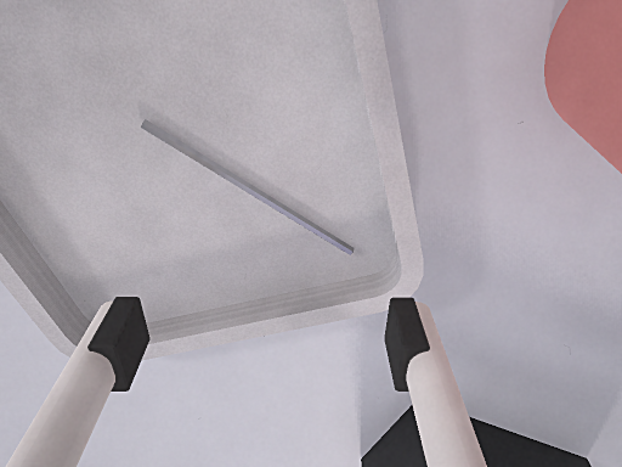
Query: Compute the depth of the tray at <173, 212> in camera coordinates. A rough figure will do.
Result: Around 148 mm
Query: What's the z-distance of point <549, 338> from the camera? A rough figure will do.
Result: Around 180 mm
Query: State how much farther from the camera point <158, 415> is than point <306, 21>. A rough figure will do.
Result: Around 92 mm
